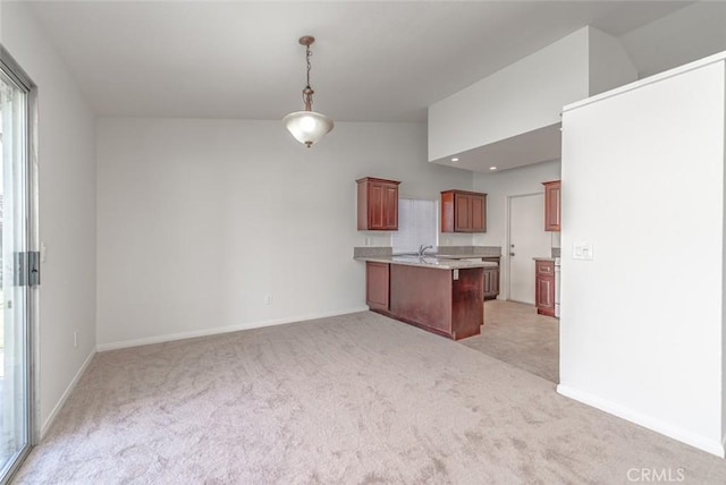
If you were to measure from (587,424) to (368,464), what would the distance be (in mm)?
1448

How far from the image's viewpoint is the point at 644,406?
7.04 feet

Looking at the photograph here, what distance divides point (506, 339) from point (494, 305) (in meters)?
2.09

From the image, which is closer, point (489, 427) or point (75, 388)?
point (489, 427)

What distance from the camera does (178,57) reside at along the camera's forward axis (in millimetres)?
2697

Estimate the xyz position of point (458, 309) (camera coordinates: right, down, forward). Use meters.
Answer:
(1.14, 0.80, 4.00)

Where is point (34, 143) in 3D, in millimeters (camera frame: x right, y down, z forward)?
(-1985, -600, 2039)

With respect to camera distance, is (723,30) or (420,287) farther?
(420,287)

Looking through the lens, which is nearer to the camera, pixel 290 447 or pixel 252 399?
pixel 290 447

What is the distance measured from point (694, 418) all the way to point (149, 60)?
446cm

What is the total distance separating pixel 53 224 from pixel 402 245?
456 centimetres

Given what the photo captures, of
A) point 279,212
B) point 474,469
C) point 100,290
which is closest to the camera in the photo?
point 474,469

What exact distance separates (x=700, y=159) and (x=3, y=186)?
12.8ft

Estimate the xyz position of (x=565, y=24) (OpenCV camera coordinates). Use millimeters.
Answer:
(1599, -1725, 2664)

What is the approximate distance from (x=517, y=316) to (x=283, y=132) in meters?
4.39

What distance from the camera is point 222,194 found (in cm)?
431

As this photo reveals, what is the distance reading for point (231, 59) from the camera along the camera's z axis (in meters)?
2.81

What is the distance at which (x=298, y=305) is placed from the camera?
15.9 ft

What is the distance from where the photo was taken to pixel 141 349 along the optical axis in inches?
145

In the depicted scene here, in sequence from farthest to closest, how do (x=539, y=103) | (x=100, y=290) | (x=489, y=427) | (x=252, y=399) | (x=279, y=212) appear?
1. (x=279, y=212)
2. (x=100, y=290)
3. (x=539, y=103)
4. (x=252, y=399)
5. (x=489, y=427)

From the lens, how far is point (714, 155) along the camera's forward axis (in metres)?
1.87

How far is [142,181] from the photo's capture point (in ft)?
12.7

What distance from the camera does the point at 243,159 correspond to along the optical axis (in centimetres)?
444
